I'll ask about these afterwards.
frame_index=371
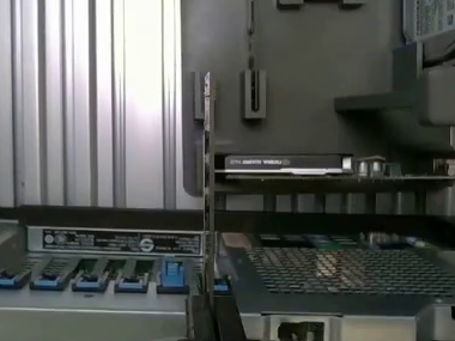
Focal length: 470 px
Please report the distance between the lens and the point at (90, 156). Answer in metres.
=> Roughly 0.359 metres from the viewpoint.
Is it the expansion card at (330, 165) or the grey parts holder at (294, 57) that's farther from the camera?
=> The grey parts holder, by depth.
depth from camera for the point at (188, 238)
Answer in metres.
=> 0.357 metres.
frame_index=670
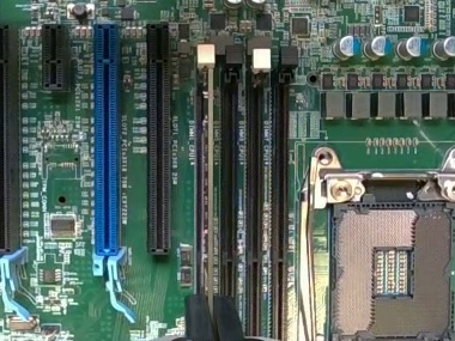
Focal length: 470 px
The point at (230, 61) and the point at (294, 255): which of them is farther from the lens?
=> I think the point at (294, 255).
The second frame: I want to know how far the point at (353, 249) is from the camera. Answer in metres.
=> About 0.204 metres from the camera.
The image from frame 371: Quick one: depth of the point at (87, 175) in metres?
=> 0.360 metres, roughly.
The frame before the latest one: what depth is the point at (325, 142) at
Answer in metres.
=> The point at (325, 142) sits about 0.367 metres away.
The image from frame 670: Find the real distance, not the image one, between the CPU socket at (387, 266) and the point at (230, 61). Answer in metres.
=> Straight line: 0.107 metres.
